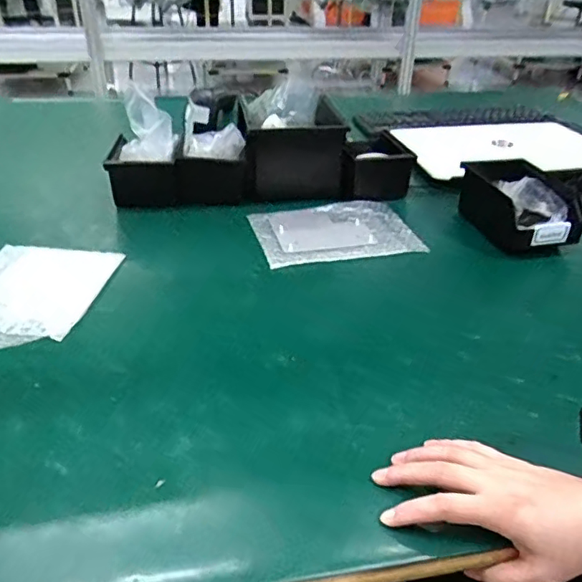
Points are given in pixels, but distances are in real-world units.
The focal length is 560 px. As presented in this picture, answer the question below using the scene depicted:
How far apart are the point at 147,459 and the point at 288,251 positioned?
14.13 inches

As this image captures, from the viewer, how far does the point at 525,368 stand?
0.579 metres

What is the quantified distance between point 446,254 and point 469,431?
34.0cm

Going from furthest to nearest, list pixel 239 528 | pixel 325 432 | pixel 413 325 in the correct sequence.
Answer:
pixel 413 325 → pixel 325 432 → pixel 239 528

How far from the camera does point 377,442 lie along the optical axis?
18.97 inches

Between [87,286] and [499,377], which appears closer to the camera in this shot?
[499,377]

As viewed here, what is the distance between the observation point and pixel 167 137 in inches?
32.45

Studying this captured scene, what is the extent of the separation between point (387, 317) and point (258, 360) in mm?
164

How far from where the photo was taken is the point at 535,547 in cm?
38.8

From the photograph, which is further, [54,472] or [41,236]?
[41,236]

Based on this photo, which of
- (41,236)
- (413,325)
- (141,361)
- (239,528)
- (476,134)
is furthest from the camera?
(476,134)

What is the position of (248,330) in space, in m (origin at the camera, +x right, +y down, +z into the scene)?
(-0.046, 0.043, 0.604)

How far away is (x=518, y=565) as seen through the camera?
394 millimetres

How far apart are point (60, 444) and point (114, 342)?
0.139 metres

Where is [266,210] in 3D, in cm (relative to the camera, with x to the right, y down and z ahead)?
(-3.7, -12.4, 86.4)

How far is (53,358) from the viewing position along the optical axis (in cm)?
56.8

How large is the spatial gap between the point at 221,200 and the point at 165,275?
0.211 metres

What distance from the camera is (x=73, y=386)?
0.537 m

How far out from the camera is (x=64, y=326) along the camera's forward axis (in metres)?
0.602

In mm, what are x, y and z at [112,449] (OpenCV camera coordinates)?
(-149, 132, 470)

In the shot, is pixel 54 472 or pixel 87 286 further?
pixel 87 286

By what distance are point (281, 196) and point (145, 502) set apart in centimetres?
57.8

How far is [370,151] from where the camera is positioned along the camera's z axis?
936 mm
